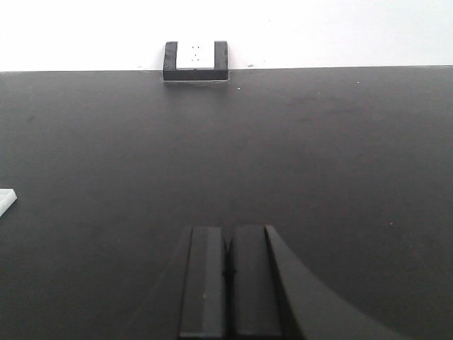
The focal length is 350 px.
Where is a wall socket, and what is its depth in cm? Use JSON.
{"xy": [194, 54], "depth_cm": 79.6}
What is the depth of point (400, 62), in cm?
85.4
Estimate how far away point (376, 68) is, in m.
0.841
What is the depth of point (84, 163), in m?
0.474
